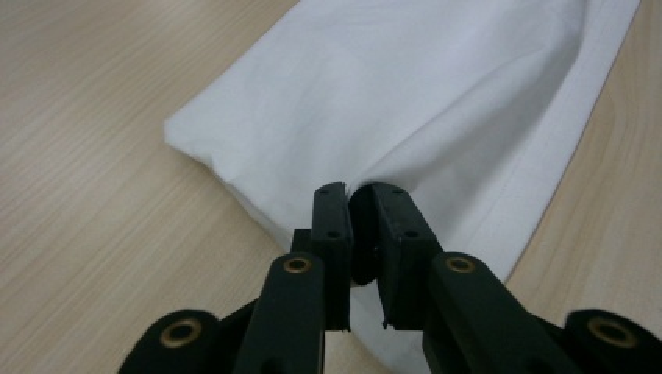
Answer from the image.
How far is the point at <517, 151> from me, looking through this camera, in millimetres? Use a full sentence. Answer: The estimated depth of the point at <517, 151> from the camera is 157 mm.
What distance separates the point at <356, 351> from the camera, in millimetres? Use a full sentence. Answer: The range from the camera to the point at <356, 351> is 104 mm.
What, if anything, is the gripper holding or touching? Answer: White fabric
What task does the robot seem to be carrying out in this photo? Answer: Handling or folding cloth
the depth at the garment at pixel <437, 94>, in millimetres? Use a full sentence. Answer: Relative to the camera, the garment at pixel <437, 94> sits at a depth of 180 mm.
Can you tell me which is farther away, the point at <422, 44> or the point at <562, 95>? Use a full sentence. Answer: Depth comparison of the point at <422, 44> and the point at <562, 95>: the farther is the point at <422, 44>.
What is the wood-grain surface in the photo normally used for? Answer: Working or placing things on
